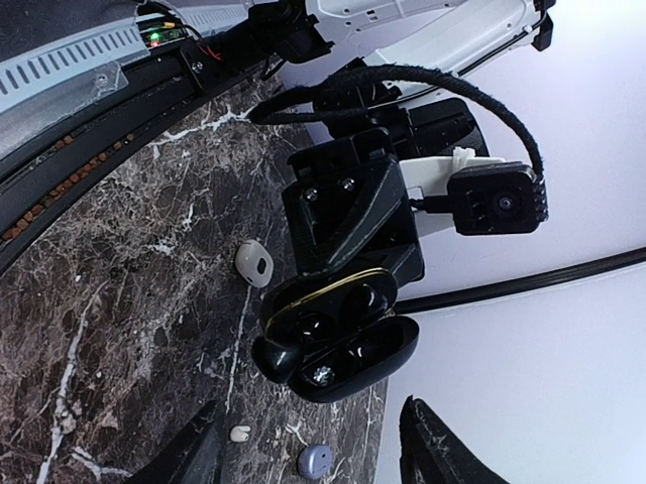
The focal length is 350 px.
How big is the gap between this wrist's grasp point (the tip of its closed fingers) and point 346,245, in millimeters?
69

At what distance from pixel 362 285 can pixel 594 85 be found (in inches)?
28.72

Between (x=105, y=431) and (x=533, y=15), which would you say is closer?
(x=105, y=431)

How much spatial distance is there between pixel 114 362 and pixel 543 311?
0.91 meters

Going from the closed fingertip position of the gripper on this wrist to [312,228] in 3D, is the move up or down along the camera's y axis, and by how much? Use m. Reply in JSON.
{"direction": "up", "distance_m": 0.059}

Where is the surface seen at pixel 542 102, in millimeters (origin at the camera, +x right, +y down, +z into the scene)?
(454, -278, 542)

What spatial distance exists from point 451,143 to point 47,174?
29.9cm

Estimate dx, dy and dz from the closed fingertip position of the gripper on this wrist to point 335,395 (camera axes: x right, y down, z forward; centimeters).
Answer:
(0.7, 0.2, 1.9)

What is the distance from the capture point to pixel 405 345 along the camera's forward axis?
118 millimetres

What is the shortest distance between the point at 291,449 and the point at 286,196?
1.134ft

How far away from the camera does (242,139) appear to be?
1.432 feet

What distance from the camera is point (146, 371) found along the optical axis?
0.796 feet

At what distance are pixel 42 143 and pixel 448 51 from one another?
0.34 meters

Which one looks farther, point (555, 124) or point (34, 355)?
point (555, 124)

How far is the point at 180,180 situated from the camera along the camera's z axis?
0.32m

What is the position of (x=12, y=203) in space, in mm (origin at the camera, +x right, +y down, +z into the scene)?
(-200, -26, 169)

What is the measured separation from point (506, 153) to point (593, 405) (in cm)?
57.3

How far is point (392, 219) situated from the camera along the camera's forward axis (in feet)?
0.62

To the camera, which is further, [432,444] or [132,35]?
[132,35]

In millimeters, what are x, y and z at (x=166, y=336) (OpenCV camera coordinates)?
(-126, 80, 270)

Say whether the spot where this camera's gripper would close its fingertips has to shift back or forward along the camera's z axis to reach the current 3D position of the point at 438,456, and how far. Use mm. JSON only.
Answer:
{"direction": "back", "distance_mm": 30}

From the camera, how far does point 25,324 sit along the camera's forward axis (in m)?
0.16

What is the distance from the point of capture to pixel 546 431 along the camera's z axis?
52.2cm

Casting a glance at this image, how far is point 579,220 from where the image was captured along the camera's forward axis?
67.8 cm

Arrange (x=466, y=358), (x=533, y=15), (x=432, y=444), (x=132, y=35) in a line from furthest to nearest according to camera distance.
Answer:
(x=466, y=358)
(x=132, y=35)
(x=533, y=15)
(x=432, y=444)

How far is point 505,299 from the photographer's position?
2.721ft

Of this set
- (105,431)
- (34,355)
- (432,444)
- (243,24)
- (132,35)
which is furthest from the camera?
(243,24)
